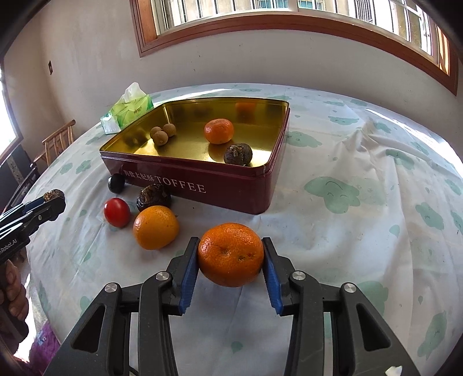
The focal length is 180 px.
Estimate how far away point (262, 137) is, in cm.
25.0
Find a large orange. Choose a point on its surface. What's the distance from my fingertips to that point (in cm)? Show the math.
Where the fingertips would meet: pixel (232, 246), depth ≈ 12.9 cm
Large orange: pixel (230, 250), depth ≈ 9.7 cm
Ahead = object depth - fingertip depth = 9.7 - 12.9 = -3.2 cm
Right of the fingertips ≈ -0.1 cm
Down from the fingertips ≈ -0.7 cm
Total distance = √(ahead² + right² + down²) = √((-3.2)² + (-0.1)² + (-0.7)²) = 3.3 cm
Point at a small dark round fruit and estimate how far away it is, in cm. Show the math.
Pixel: (238, 154)
Edge pixels: (225, 152), (252, 155)
Apparent size = √((252 - 225)² + (155 - 152)²) = 27 px
True size ≈ 3.1 cm
Depth = focal length × true size / apparent size = 180 × 3.1 / 27 = 20.7 cm
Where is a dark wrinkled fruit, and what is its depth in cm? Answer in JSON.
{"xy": [153, 195], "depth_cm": 16.1}
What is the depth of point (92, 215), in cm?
18.2
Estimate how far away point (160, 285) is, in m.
0.07
